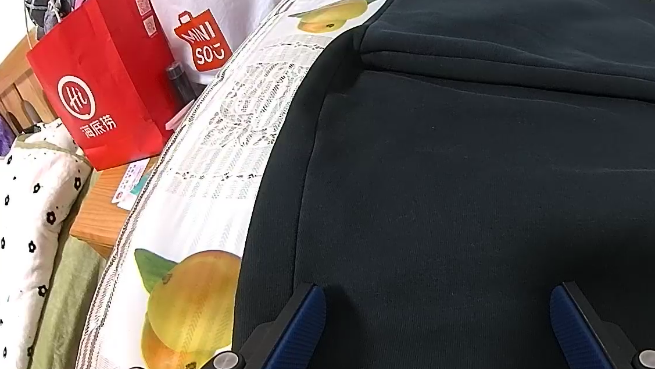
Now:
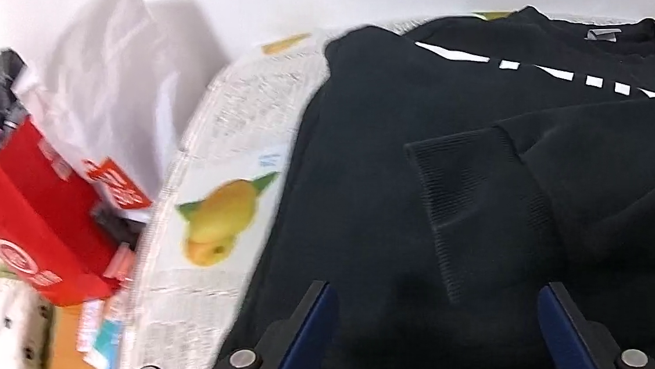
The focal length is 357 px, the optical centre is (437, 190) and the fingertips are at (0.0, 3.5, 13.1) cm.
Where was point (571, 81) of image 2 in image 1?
out of view
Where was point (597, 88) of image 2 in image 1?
out of view
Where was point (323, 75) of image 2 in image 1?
out of view
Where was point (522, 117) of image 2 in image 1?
[567, 3]
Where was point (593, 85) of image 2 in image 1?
out of view
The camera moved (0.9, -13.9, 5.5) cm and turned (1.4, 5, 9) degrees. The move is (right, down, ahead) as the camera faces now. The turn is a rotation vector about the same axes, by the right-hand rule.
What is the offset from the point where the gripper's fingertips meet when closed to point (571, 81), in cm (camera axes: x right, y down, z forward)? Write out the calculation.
Same point in image 1: out of view, so can't triangulate
Depth: about 24.6 cm
Right of the camera: about 10.0 cm
Down from the camera: about -8.2 cm
Offset = (right, down, depth) - fingertips = (10.0, -8.2, 24.6) - (0.0, 3.5, 13.1) = (10.0, -11.7, 11.5) cm
Between the fingers? no
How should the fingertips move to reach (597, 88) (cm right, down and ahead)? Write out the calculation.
Same point in image 1: out of view, so can't triangulate
Depth: about 24.1 cm
Right of the camera: about 12.1 cm
Down from the camera: about -7.7 cm
Offset = (right, down, depth) - fingertips = (12.1, -7.7, 24.1) - (0.0, 3.5, 13.1) = (12.1, -11.2, 11.0) cm
Between the fingers? no
